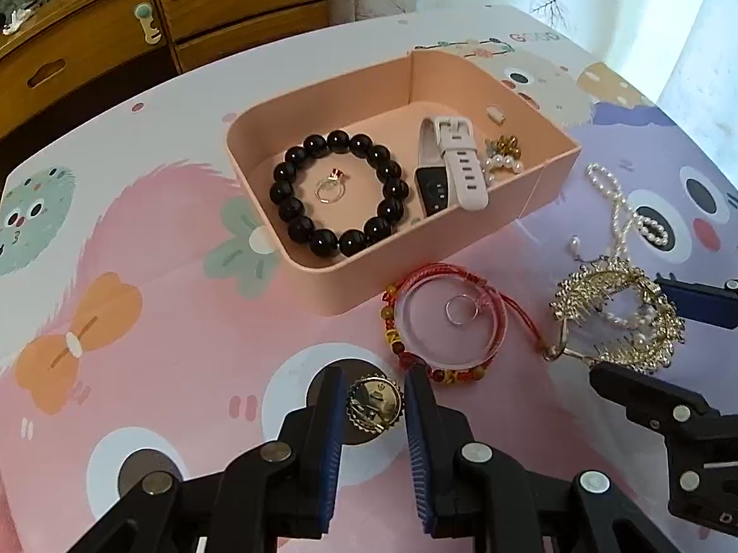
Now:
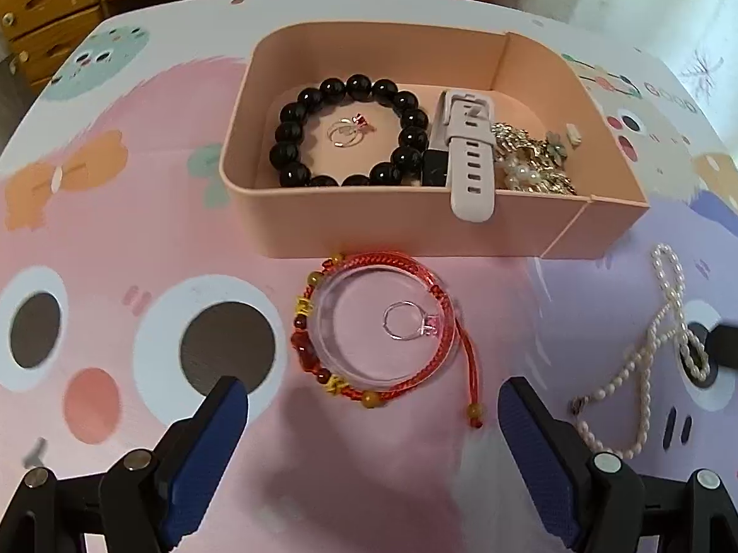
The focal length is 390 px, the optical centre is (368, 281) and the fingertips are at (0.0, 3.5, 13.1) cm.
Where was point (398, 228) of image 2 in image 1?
[422, 246]
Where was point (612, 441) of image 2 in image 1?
[632, 316]
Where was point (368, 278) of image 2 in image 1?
[420, 293]
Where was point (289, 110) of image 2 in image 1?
[276, 190]
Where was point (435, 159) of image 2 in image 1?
[431, 175]
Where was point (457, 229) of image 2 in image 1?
[463, 225]
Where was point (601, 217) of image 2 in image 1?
[553, 172]
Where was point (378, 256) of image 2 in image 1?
[421, 272]
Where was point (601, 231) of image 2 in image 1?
[555, 180]
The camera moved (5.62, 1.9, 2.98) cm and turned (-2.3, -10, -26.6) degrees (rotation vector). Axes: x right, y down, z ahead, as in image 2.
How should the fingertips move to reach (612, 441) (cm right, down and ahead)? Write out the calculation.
Same point in image 1: (632, 316)
Lens distortion: too large to triangulate
Depth by eye ≈ 13.8 cm
Right of the camera ≈ 10.9 cm
Down from the camera ≈ 7.1 cm
Offset = (right, down, depth) - fingertips = (10.9, 7.1, 13.8) - (0.0, 3.5, 13.1) = (10.9, 3.6, 0.7) cm
Between the fingers? no
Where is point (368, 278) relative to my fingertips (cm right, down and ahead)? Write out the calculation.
Same point in image 1: (420, 293)
Lens distortion: small
Corrected for the turn = (420, 293) rotated by (2.3, 10, 26.6) degrees = (481, 317)
Parallax in x = 481 - 368 = 113 px
Pixels from centre = 481 - 368 = 113 px
Depth = (focal length · move right - pixels from centre · move ahead) / parallax = (390 · 5.62 - 113 · 2.98) / 113 = (2191.8 - 336.74) / 113 = 1855.06 / 113 = 16.4 cm
Right of the camera = (x - centre x) · depth / focal length = (368 - 368) · 16.4 / 390 = 0.0 cm
Down from the camera = (y - centre y) · depth / focal length = (278 - 281) · 16.4 / 390 = -0.1 cm
Offset = (right, down, depth) - fingertips = (0.0, -0.1, 16.4) - (0.0, 3.5, 13.1) = (0.0, -3.6, 3.3) cm
Between the fingers? no
